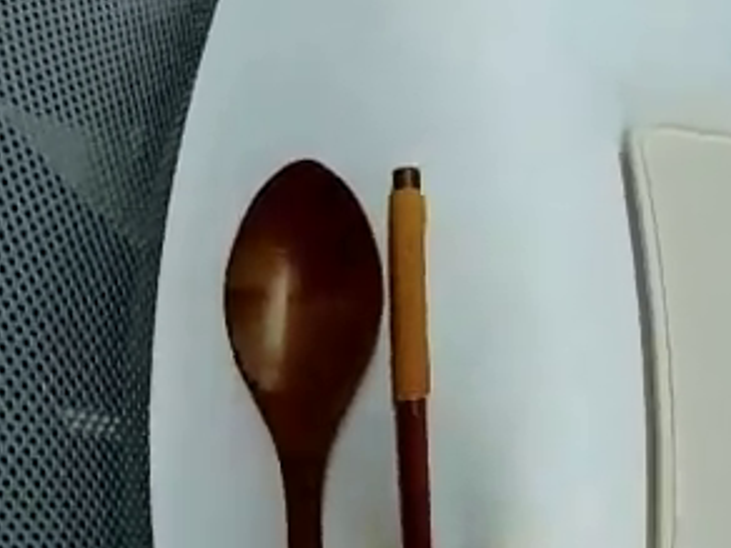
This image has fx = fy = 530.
Operator: Could you estimate how far the brown wooden spoon located at column 304, row 291 is from the camera in millimeters?
Robot: Around 124mm.
Operator: How far into the scene is the dark wooden chopstick located at column 406, row 379, counting from the camera in millimeters?
Robot: 119mm, roughly.
Operator: How far is the beige cutlery case located at column 724, row 434 from where the picture was taken in millimeters?
Robot: The beige cutlery case located at column 724, row 434 sits about 114mm away.
Operator: Hey, which is nearer the camera, the spot at column 572, row 23 or the spot at column 21, row 371?
Robot: The closer one is the spot at column 21, row 371.
Operator: Judging from the image, how far is the spot at column 396, row 61 from the spot at column 108, row 63 in millimeters?
Robot: I get 98mm.
Operator: What's the spatial distance between the spot at column 536, row 123 and the white table located at column 499, row 31 in millimeters?
Robot: Somewhere around 40mm.
Operator: Depth-wise, the spot at column 108, row 63 or the spot at column 58, row 8: which comes first?
Robot: The spot at column 58, row 8 sits closer.
Operator: Of the spot at column 396, row 61 and the spot at column 554, row 256, which has the smaller depth?
Robot: The closer one is the spot at column 554, row 256.
